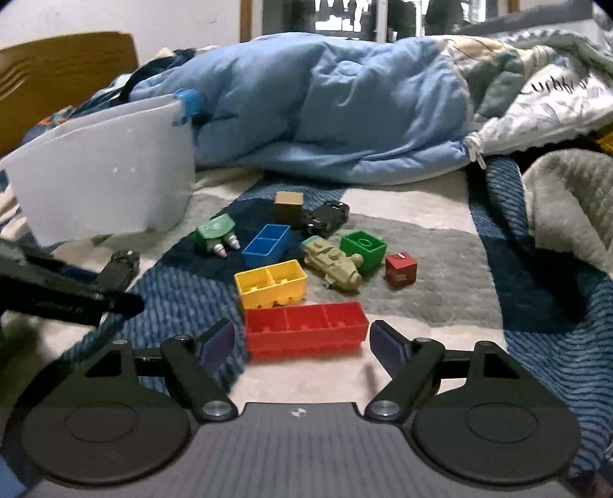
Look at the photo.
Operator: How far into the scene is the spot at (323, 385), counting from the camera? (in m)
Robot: 0.151
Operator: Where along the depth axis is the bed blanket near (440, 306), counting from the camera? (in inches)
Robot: 7.8
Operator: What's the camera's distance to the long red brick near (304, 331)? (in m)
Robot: 0.157
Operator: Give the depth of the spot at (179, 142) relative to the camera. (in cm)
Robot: 28.5
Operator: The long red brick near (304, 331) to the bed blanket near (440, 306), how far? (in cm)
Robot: 11.3
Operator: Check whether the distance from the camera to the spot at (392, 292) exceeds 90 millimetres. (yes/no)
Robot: Yes
